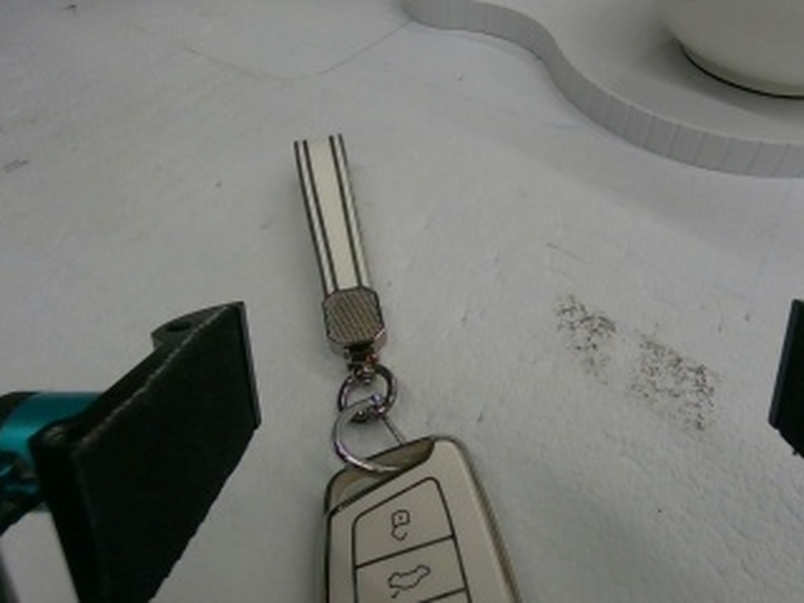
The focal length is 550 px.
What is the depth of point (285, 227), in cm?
18.9
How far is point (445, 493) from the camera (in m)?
0.115
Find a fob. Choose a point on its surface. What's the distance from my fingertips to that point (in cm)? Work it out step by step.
Where the fingertips would meet: pixel (497, 332), depth ≈ 11.2 cm
Fob: pixel (413, 543), depth ≈ 10.9 cm
Forward = object depth - fingertip depth = 10.9 - 11.2 = -0.3 cm
Right of the fingertips ≈ -1.7 cm
Down from the fingertips ≈ 4.2 cm
Distance = √(forward² + right² + down²) = √((-0.3)² + (-1.7)² + 4.2²) = 4.5 cm
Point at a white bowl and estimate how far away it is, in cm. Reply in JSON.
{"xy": [785, 46], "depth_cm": 19.1}
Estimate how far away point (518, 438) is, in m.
0.140
